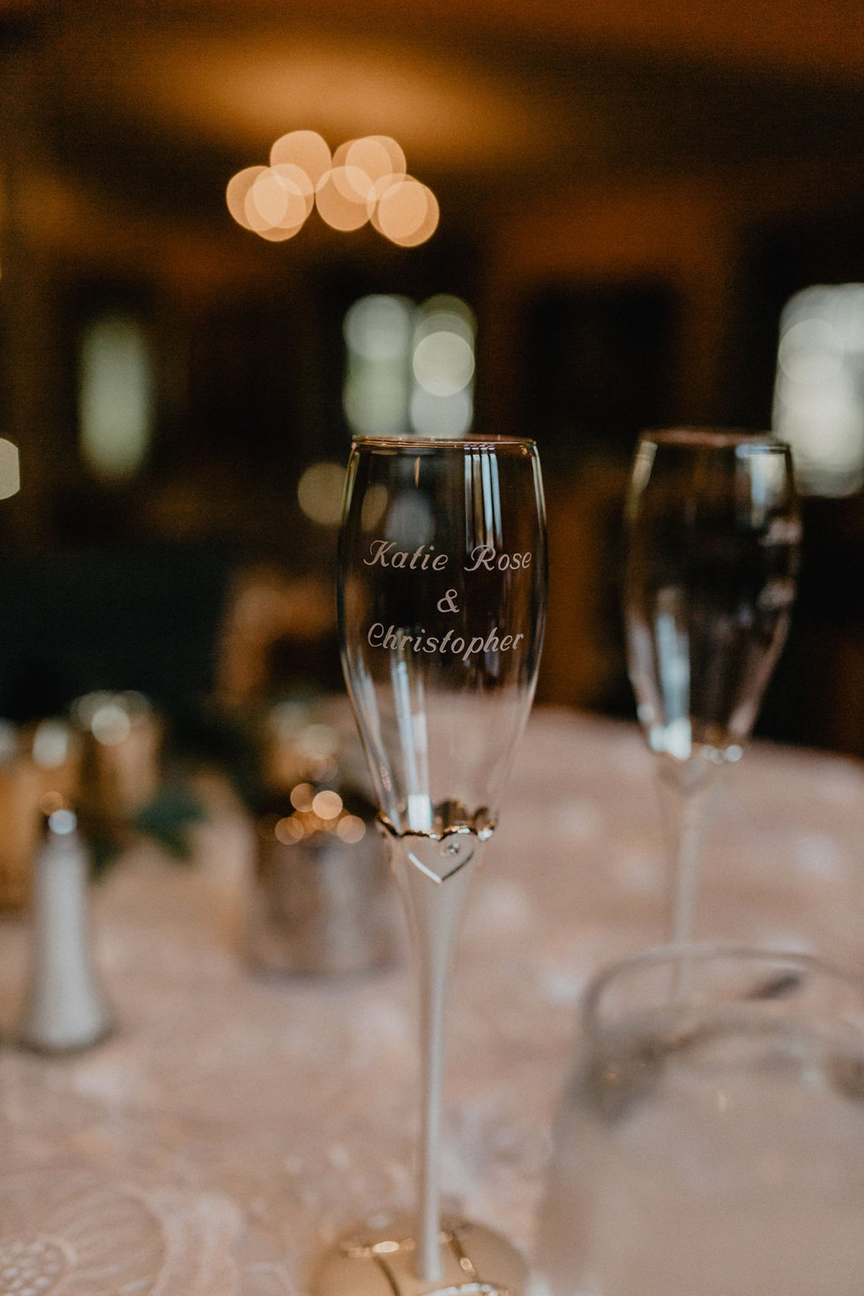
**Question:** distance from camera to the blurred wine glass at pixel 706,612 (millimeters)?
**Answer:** Estimated at 604 millimetres.

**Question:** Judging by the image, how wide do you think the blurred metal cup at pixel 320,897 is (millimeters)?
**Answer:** Best guess: 68 millimetres.

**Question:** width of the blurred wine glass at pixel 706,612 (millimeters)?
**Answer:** About 59 millimetres.

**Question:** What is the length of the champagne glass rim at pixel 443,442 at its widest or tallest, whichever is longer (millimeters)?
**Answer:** 51 millimetres, roughly.

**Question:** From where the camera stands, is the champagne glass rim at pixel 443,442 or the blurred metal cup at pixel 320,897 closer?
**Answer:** The champagne glass rim sits closer.

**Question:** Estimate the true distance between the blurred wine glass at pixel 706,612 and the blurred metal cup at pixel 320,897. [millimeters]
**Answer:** My estimate is 206 millimetres.

